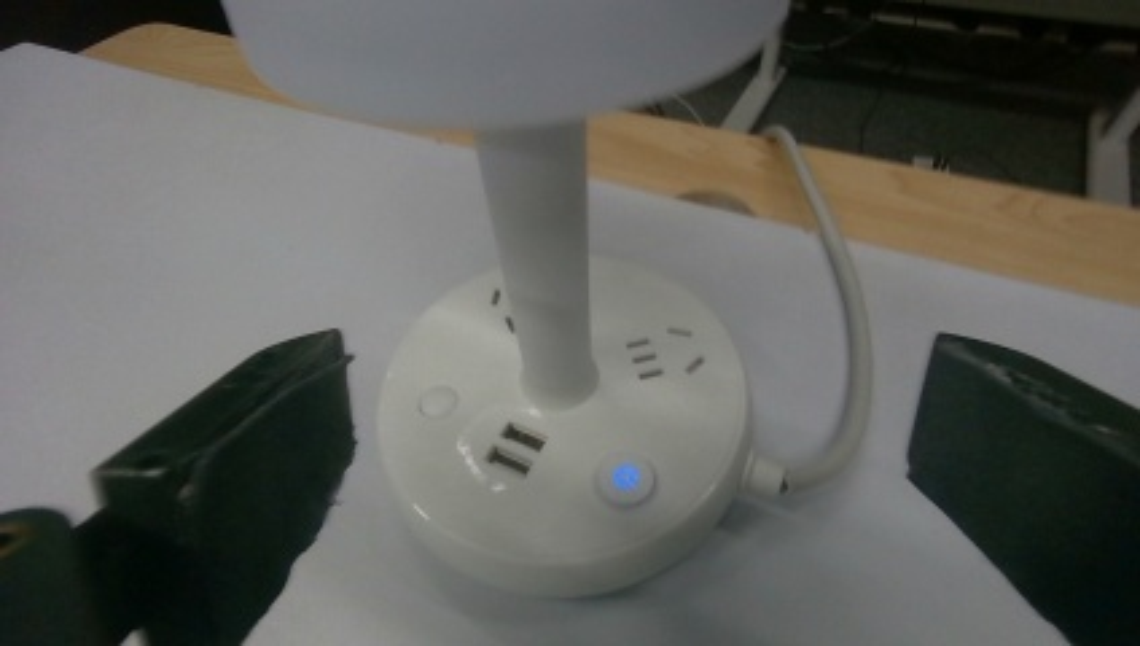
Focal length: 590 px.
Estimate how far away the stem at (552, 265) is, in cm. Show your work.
Real size: about 2.1 cm
Edge pixels: (502, 268), (588, 264)
Apparent size = sqrt((588 - 502)^2 + (268 - 264)^2) = 86 px
Distance from the camera = focal length * real size / apparent size = 590 * 2.1 / 86 = 14.4 cm
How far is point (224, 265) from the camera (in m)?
0.273
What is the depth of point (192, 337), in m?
0.244
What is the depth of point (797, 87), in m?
1.582
